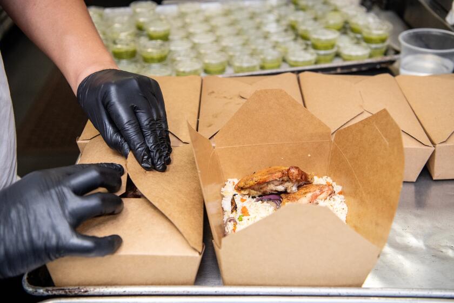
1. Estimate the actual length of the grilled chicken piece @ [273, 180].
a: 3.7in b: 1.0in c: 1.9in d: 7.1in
a
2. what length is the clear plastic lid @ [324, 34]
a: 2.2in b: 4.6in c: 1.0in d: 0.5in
a
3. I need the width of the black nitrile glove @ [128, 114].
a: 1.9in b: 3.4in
b
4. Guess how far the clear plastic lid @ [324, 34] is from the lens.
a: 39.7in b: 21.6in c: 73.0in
a
